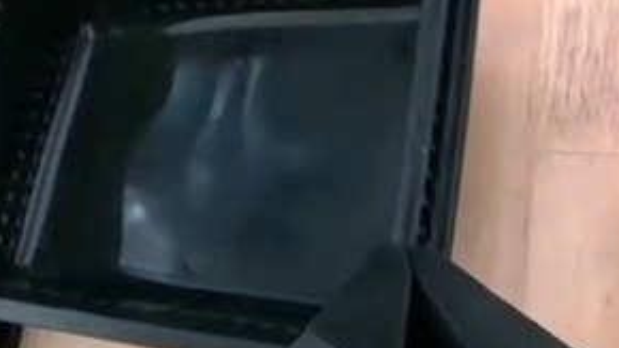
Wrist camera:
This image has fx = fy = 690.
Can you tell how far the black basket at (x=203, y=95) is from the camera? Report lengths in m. 0.220 m
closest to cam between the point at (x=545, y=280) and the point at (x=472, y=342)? the point at (x=472, y=342)
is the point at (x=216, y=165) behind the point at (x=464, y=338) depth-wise yes
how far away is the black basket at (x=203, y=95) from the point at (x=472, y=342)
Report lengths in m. 0.162 m
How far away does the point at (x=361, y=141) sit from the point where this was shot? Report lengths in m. 0.197 m
